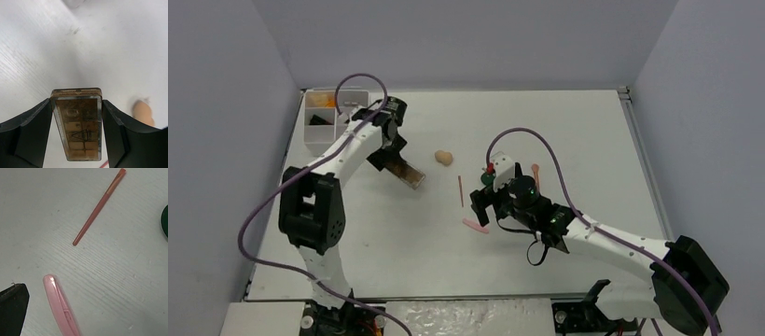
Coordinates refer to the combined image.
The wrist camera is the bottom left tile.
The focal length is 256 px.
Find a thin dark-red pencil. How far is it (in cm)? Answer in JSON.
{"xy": [99, 207], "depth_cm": 27.7}
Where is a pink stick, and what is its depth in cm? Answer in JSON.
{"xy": [62, 311], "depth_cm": 24.9}
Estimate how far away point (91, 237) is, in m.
0.271
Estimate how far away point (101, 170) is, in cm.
28.9
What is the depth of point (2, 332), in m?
0.114
